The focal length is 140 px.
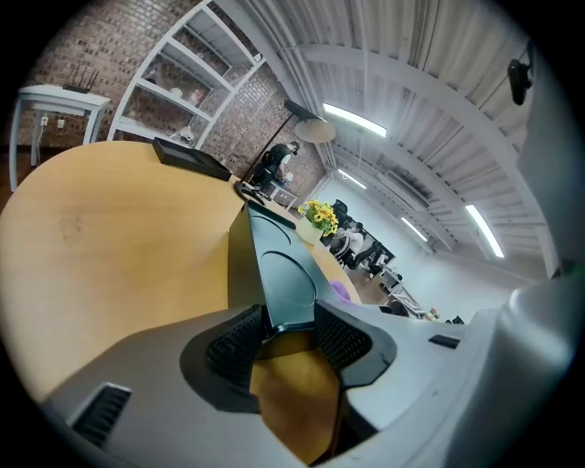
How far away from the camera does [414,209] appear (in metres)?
3.410

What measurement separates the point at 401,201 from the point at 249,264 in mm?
5076

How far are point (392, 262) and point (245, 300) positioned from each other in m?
5.686

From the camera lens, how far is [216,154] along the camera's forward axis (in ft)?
6.786

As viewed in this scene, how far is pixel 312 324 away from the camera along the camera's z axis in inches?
4.17

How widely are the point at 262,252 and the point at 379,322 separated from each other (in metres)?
0.118

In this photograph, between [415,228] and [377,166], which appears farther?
[415,228]

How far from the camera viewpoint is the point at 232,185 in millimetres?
583

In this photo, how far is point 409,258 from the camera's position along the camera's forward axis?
13.537 feet

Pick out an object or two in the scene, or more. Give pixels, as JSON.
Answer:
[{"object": "tray", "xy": [190, 160]}]

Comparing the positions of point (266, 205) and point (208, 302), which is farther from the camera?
point (266, 205)

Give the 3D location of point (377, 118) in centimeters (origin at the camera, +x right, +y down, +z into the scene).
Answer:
(161.7, -215.6, 192.0)

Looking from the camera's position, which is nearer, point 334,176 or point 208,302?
point 208,302

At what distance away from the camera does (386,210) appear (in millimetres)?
4448

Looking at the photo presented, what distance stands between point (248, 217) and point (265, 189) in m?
2.571

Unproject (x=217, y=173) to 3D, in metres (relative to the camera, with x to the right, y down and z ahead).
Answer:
(-0.309, -0.244, 0.504)

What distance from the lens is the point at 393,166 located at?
2.874 metres

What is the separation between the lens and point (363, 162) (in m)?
3.542
